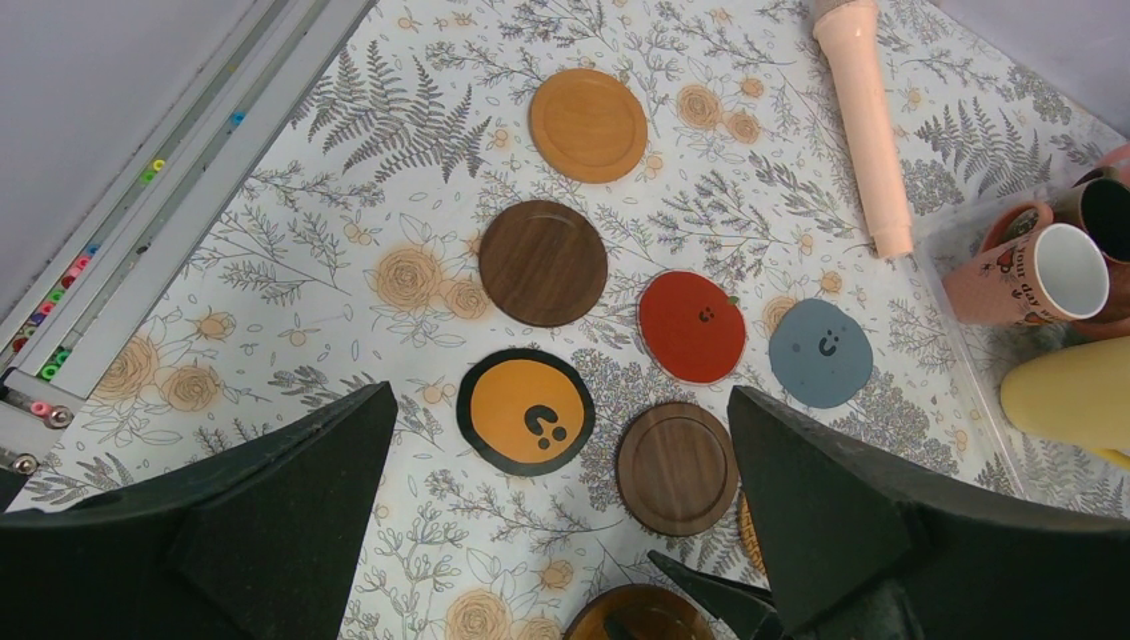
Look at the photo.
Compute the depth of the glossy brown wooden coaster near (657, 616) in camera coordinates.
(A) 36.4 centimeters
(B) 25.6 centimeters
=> A
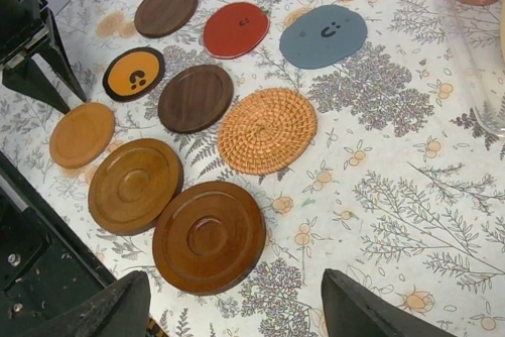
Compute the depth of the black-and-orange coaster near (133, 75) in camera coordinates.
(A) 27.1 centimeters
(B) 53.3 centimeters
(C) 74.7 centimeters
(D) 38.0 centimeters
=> B
